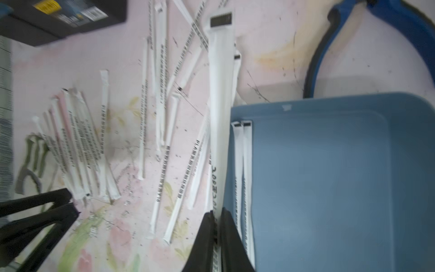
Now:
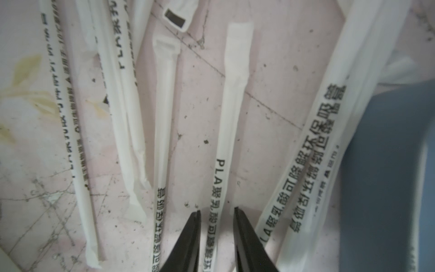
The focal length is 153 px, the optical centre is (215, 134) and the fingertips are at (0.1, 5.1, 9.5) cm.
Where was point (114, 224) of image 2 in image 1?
[150, 161]
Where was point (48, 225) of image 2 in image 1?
[127, 160]
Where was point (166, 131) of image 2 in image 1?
[172, 125]
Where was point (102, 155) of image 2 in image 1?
[151, 133]
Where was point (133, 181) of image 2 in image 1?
[159, 144]
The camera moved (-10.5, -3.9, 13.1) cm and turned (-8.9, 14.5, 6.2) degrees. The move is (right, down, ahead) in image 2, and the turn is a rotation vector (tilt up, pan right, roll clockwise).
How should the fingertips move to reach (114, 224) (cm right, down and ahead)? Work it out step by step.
Same point in image 1: (150, 161)
Lens distortion: small
Corrected for the turn = (150, 161) rotated by (8.9, -14.5, -6.2) degrees = (102, 149)
Disparity in y = 149 - 224 = -75 px
Pixels from centre = 149 - 134 = 15 px
Depth = (focal length · move down - pixels from centre · move ahead) / disparity = (153 · (-3.9) - 15 · 13.1) / (-75) = (-596.7 - 196.5) / (-75) = -793.2 / (-75) = 10.6 cm
Right of the camera ≈ -7.0 cm
Down from the camera ≈ 5.9 cm
From the fingertips = (right, down, depth) - fingertips = (-7.0, 5.9, 10.6) - (0.1, 5.1, 9.5) = (-7.1, 0.8, 1.1) cm
Would the fingertips close on that exact spot? no
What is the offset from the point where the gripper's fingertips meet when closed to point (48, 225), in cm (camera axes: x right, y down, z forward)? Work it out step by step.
Same point in image 1: (127, 160)
Lens distortion: small
Corrected for the turn = (127, 160) rotated by (8.9, -14.5, -6.2) degrees = (71, 152)
Disparity in y = 152 - 225 = -73 px
Pixels from centre = 152 - 134 = 18 px
Depth = (focal length · move down - pixels from centre · move ahead) / disparity = (153 · (-3.9) - 18 · 13.1) / (-73) = (-596.7 - 235.8) / (-73) = -832.5 / (-73) = 11.4 cm
Right of the camera ≈ -12.5 cm
Down from the camera ≈ 6.4 cm
From the fingertips = (right, down, depth) - fingertips = (-12.5, 6.4, 11.4) - (0.1, 5.1, 9.5) = (-12.6, 1.3, 1.9) cm
Would the fingertips close on that exact spot? no
